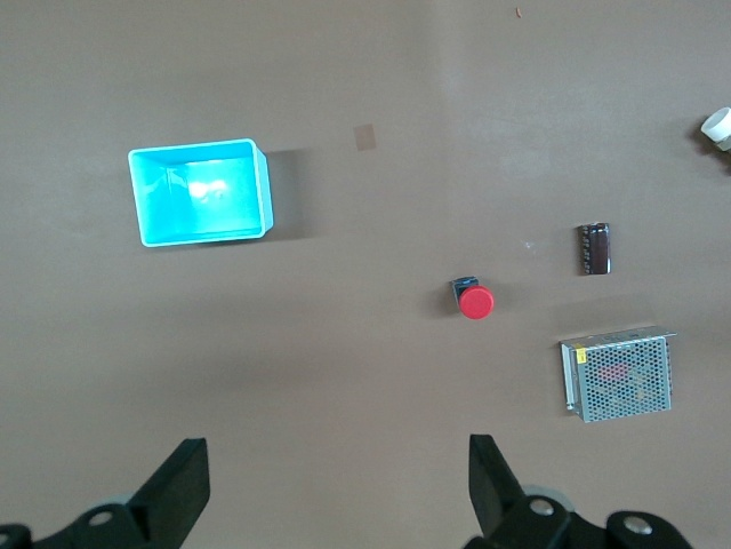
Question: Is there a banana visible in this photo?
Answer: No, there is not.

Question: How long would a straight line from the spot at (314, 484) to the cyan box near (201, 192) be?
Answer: 42.3 centimetres

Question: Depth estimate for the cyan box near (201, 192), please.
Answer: 55.9 centimetres

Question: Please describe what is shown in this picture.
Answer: The picture shows a greyish-beige surface seen from above, with an open bright blue container, a perforated metal case, a small device with a round red top, a dark cylindrical object and a partly visible white item, while black gripper fingers appear along the bottom edge.

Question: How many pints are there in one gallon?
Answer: Eight pints.

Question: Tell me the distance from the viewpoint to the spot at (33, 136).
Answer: 55.4 centimetres

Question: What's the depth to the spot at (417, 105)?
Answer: 53.6 centimetres

